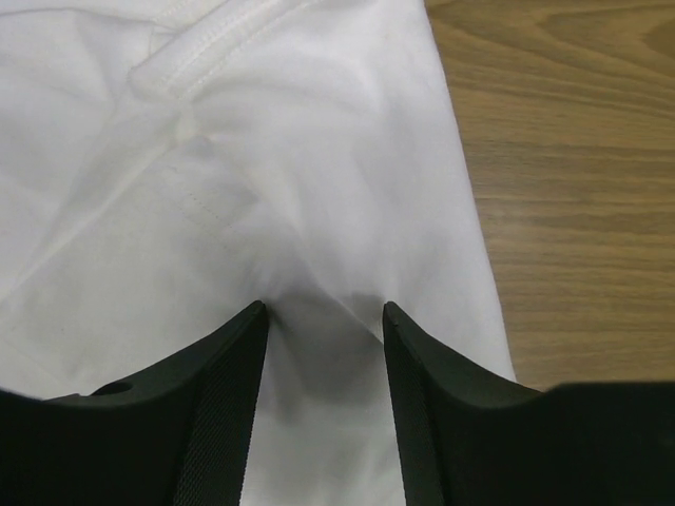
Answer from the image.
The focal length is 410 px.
What's the camera depth reading for pixel [168, 448]?

6.6cm

Estimate how far from the lens pixel [456, 181] is.

15.5cm

which is nearer, pixel [52, 238] or pixel [508, 352]

pixel [52, 238]

What is the depth value of pixel [591, 154]?

16.1cm

Checking: how far is pixel [283, 91] from my camera right now?

14.0cm

